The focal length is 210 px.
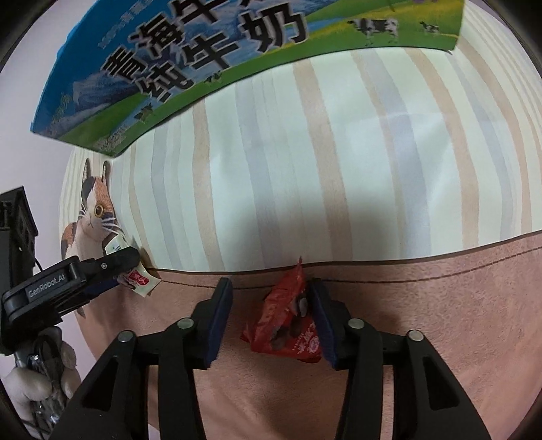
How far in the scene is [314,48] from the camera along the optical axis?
91mm

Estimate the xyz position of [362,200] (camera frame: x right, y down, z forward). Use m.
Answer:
(0.053, -0.012, 0.104)

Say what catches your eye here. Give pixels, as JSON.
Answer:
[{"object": "red packet", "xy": [288, 322]}, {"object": "pink mat", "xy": [440, 322]}]

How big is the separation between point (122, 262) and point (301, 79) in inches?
7.91

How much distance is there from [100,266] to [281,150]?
173 mm

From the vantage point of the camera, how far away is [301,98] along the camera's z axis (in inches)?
4.29

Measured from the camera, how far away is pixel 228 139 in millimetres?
130

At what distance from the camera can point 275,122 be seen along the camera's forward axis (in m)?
0.117

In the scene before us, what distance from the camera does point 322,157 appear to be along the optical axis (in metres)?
0.110

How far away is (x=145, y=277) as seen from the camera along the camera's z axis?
6.95 inches

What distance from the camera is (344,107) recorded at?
10.1 centimetres

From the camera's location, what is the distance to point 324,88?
10.3 cm

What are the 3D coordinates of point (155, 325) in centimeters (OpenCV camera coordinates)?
(-11.5, 10.9, 18.0)

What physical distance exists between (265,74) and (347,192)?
3.67 inches

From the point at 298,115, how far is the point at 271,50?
0.151 feet
